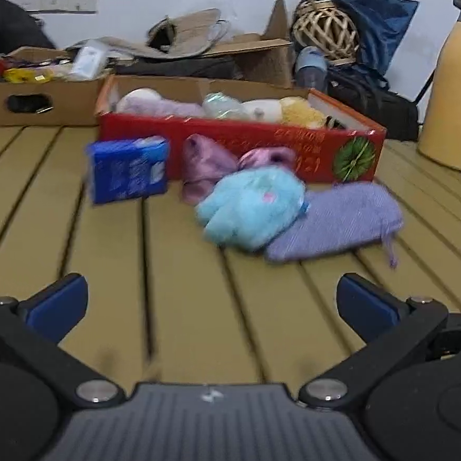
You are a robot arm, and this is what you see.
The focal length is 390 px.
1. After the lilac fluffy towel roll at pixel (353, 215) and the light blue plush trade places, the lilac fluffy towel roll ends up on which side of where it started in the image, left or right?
left
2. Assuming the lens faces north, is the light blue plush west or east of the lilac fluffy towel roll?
west
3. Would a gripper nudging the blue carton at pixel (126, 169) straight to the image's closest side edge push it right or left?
left
